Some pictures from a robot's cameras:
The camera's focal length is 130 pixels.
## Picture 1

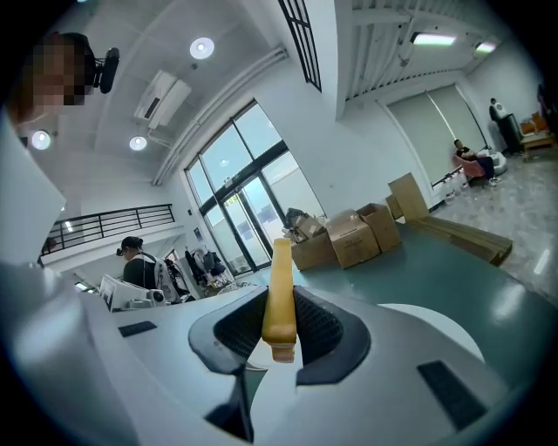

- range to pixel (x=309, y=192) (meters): 2.9
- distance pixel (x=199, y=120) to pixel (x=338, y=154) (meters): 3.8
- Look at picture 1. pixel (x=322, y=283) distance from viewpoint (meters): 1.7
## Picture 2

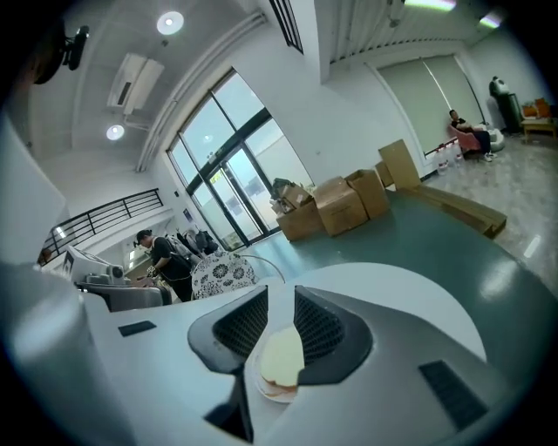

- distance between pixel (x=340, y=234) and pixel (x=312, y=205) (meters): 0.7
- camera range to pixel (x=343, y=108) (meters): 1.9
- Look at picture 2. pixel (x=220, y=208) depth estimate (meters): 3.6
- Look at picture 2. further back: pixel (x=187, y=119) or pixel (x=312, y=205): pixel (x=187, y=119)
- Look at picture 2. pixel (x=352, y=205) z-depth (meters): 1.5
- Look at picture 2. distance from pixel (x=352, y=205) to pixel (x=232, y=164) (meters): 3.0
